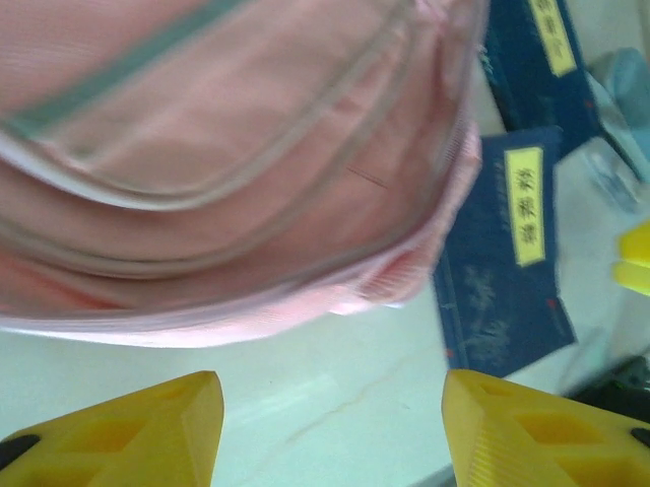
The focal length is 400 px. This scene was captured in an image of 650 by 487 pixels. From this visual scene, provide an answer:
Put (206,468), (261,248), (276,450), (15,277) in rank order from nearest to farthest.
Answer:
1. (206,468)
2. (15,277)
3. (261,248)
4. (276,450)

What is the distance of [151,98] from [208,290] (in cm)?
7.0

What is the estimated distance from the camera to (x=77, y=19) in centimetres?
13.0

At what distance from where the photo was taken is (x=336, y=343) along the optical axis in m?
0.239

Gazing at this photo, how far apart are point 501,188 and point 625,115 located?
0.746 feet

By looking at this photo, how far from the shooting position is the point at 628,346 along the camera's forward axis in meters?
0.444

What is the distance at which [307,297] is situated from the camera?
6.35 inches

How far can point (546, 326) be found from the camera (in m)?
0.329

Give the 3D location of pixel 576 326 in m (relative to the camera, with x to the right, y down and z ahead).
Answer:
(0.246, 0.082, 0.388)

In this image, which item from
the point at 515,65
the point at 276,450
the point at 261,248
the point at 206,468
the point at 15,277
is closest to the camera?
the point at 206,468

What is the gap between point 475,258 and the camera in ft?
0.974

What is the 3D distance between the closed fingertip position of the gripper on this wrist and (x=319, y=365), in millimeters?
143

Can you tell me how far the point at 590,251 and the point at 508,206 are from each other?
0.566ft

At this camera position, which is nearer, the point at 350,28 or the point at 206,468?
the point at 206,468

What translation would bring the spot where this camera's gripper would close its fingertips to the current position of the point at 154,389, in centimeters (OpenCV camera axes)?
(-3.7, -0.5, -1.2)

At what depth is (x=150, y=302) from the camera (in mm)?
136

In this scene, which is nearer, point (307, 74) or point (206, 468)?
point (206, 468)

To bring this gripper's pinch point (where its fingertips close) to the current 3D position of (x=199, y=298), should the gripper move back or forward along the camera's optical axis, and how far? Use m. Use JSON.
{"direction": "forward", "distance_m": 0.049}

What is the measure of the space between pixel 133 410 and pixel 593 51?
57.0 cm

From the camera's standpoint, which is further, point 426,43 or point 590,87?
point 590,87

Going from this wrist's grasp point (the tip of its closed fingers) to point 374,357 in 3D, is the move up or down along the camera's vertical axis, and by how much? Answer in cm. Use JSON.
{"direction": "down", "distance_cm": 3.8}

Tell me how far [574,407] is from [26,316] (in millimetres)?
140

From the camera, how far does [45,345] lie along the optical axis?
6.40 inches

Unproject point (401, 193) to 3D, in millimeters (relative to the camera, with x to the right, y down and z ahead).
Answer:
(38, -25, 198)

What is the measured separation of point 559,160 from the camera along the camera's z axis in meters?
0.375

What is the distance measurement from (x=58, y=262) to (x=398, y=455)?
229 millimetres

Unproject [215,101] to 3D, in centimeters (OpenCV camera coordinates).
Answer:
(-4.1, -5.3, 14.9)
